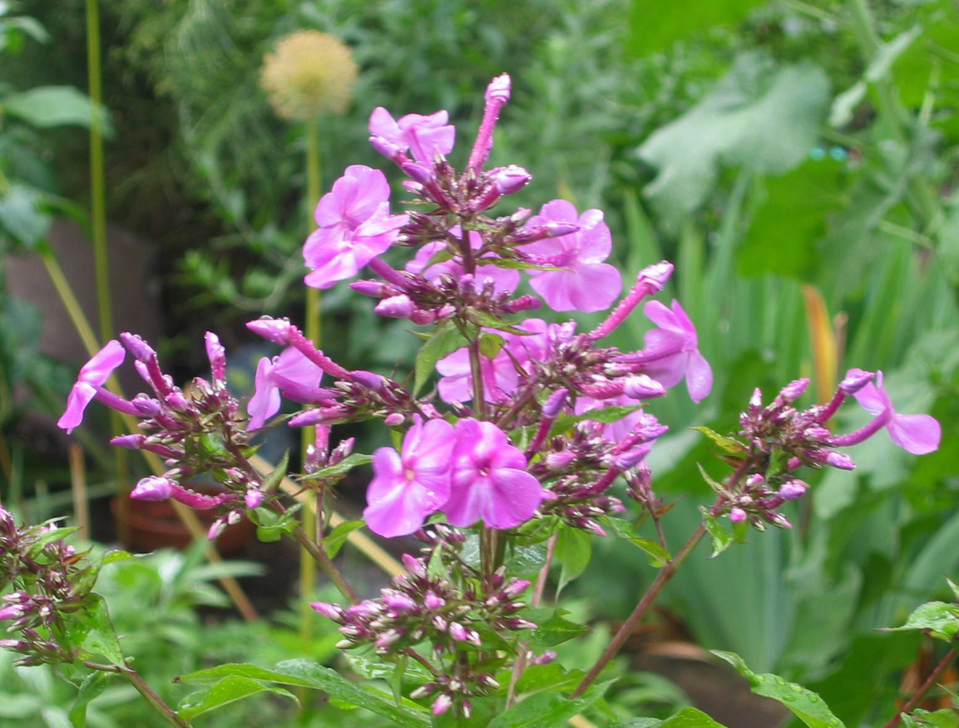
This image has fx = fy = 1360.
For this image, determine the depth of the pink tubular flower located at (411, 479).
I'd estimate 29.5 cm.

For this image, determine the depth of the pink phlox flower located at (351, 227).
I'd estimate 31.6 cm.

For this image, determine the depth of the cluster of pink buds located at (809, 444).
I'd estimate 31.4 cm.

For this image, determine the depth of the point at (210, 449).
I'd estimate 31.0 cm.

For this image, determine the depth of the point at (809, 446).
I'd estimate 31.4 cm.

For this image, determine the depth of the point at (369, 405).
I'd estimate 31.3 cm.

